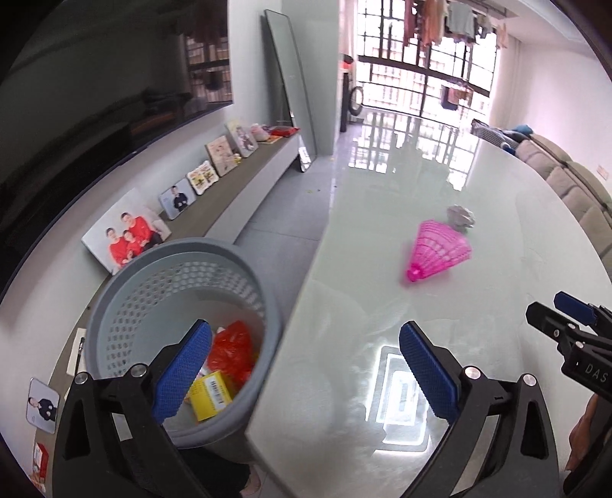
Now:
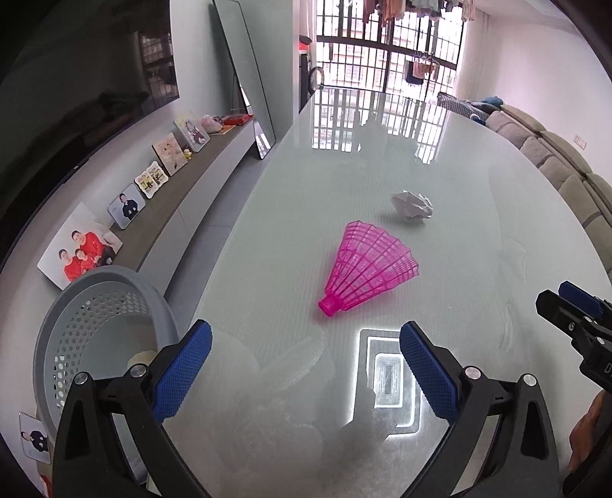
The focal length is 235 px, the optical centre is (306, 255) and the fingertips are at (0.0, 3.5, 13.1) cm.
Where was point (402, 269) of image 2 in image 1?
[461, 252]
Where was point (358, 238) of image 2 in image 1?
[432, 230]
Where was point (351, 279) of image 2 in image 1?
[431, 256]
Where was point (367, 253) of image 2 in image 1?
[439, 240]
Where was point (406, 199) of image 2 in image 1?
[457, 210]
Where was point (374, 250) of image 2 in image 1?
[443, 238]
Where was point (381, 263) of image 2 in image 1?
[449, 247]
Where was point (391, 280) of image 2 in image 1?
[455, 258]
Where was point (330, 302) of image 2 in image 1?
[416, 270]
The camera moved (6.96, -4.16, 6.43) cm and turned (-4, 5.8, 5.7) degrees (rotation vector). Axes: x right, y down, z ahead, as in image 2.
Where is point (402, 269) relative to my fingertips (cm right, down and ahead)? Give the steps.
Same point in image 1: (461, 252)
Lens distortion: too large to triangulate
Depth ≈ 15.1 cm
Right of the camera ≈ 6.6 cm
Down from the camera ≈ 1.0 cm
From the fingertips = (right, down, depth) - fingertips = (6.6, 1.0, 15.1) - (0.0, 3.5, 13.1) = (6.6, -2.5, 2.0) cm
Between the fingers? no
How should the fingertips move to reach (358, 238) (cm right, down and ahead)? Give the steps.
Same point in image 1: (432, 230)
Lens distortion: too large to triangulate
Depth ≈ 16.9 cm
Right of the camera ≈ 3.9 cm
Down from the camera ≈ -1.3 cm
From the fingertips = (right, down, depth) - fingertips = (3.9, -1.3, 16.9) - (0.0, 3.5, 13.1) = (3.9, -4.8, 3.8) cm
Between the fingers? no
